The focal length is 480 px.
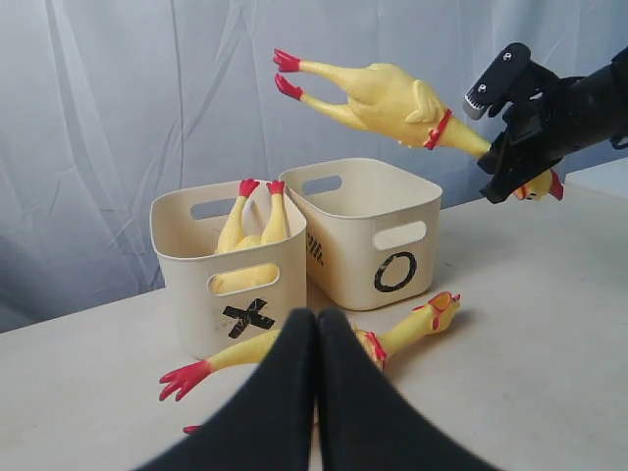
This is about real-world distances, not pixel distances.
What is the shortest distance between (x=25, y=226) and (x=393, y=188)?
597 millimetres

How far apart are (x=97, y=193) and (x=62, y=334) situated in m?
0.25

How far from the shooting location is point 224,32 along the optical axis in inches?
30.77

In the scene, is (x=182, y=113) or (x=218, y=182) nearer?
(x=182, y=113)

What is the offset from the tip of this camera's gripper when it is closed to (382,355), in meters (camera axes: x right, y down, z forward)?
(0.070, 0.115, 0.381)

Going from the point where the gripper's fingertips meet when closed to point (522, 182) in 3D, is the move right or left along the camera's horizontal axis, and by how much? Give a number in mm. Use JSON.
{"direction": "right", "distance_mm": 195}

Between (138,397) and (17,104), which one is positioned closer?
(138,397)

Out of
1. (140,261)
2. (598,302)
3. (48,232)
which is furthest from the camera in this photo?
(140,261)

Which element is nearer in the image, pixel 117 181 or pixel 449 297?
pixel 449 297

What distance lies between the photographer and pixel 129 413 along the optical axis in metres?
0.50

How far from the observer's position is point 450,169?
3.622 ft

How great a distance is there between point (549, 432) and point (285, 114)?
0.64 meters

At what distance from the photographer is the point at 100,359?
1.923 ft

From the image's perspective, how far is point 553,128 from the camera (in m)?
0.42

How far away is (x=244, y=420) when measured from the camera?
7.0 centimetres

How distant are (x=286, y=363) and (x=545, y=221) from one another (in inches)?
35.37

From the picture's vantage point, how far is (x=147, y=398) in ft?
1.71

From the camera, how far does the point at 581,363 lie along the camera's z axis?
53.3 centimetres

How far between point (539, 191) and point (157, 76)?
581 millimetres

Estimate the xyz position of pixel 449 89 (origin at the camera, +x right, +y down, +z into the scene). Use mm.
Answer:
(287, -260, 1018)

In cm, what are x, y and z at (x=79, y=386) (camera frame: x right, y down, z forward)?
(-26.1, 19.3, 54.6)

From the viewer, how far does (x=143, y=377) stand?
21.73 inches

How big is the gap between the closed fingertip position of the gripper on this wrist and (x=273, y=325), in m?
0.46

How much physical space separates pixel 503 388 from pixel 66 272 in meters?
0.71

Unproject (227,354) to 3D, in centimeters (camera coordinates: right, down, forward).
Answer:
(-7.5, 12.4, 42.5)

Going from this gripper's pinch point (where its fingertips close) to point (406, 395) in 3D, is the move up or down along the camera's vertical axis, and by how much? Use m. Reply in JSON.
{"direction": "down", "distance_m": 0.157}

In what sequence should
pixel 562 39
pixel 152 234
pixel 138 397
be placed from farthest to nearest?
pixel 562 39
pixel 152 234
pixel 138 397
